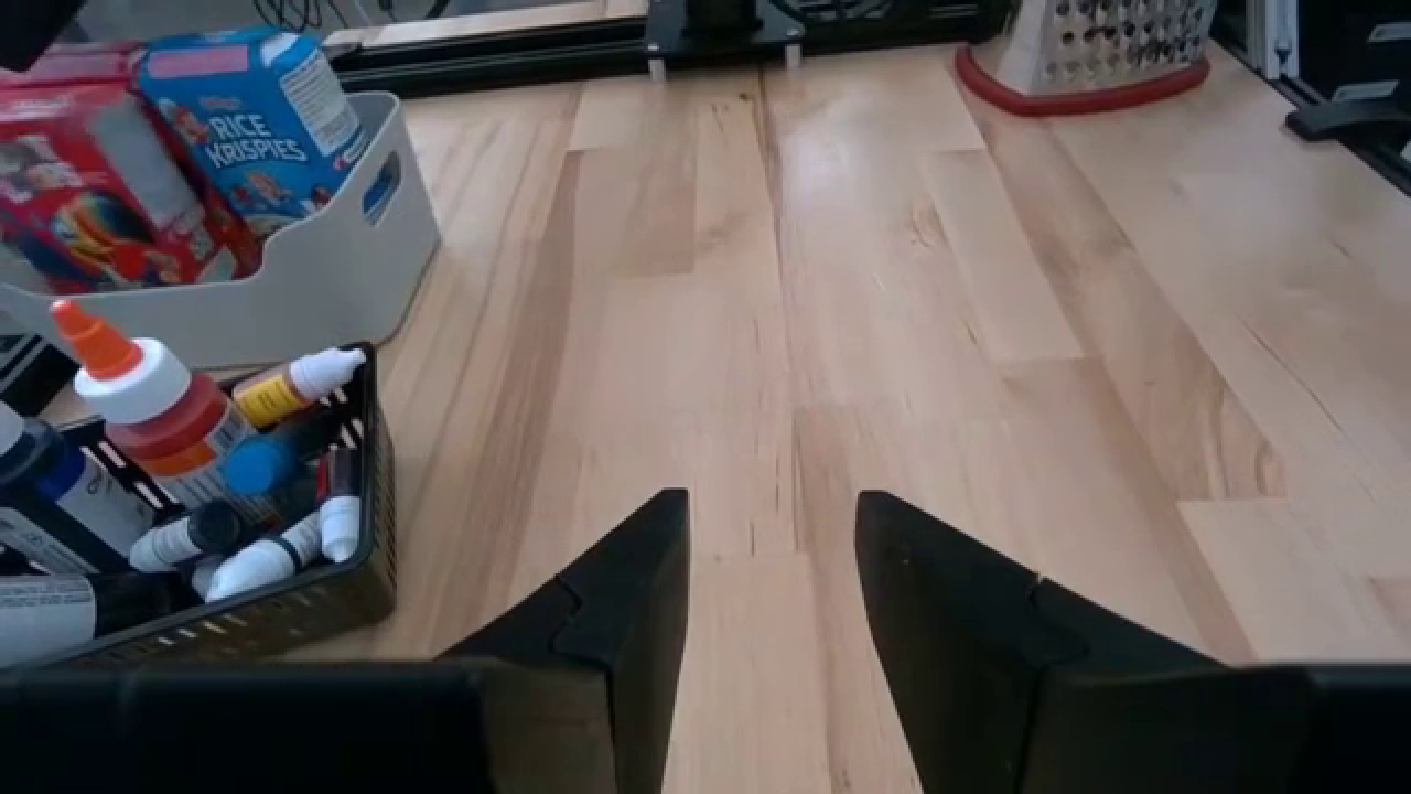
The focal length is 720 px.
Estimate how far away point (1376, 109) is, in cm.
42.0
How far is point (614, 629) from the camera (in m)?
0.065
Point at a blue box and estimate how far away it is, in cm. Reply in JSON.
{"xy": [243, 89], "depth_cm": 31.9}
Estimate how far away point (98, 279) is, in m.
0.360
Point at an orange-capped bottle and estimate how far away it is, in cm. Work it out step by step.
Location: (179, 426)
Edges: (127, 453), (197, 373)
Size in pixels = √((197 - 127)² + (453 - 373)²) = 106 px
True size ≈ 3.4 cm
Depth = focal length × true size / size in pixels = 720 × 3.4 / 106 = 23.1 cm
